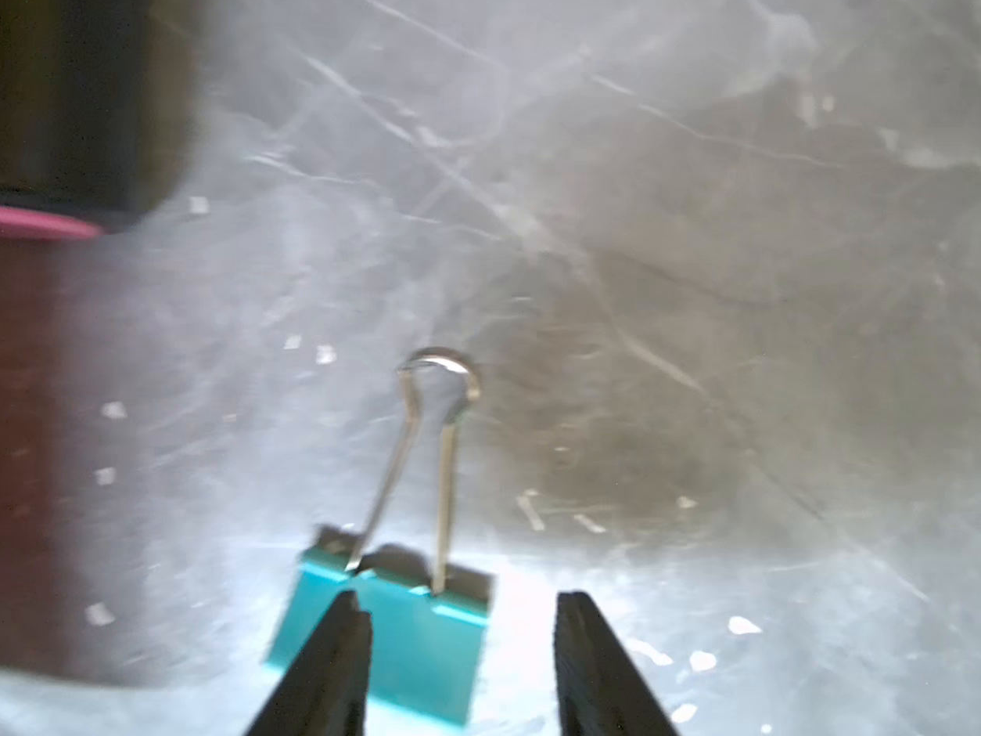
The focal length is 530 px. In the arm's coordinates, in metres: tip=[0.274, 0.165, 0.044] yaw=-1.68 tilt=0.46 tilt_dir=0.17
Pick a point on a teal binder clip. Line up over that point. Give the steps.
Teal binder clip: pixel (429, 618)
Where the gripper would land: (475, 523)
Offset right in the image ≈ -0.012 m
Offset up in the image ≈ -0.022 m
Image right, in the arm's axes = (cos(yaw), sin(yaw)) = (cos(-1.68), sin(-1.68)) = (-0.109, -0.994)
Image up, in the arm's axes = (-sin(yaw), cos(yaw)) = (0.994, -0.109)
Move = offset right × image right + offset up × image up = -0.012 × (-0.109, -0.994) + (-0.022) × (0.994, -0.109) = (-0.021, 0.014) m
New position = tip + move = (0.274, 0.165) + (-0.021, 0.014) = (0.253, 0.179) m
Length of the move = √((-0.021)² + 0.014²) = 0.025 m
Lined up before moving (within 0.02 m)? 0.025 ≥ 0.02, so no
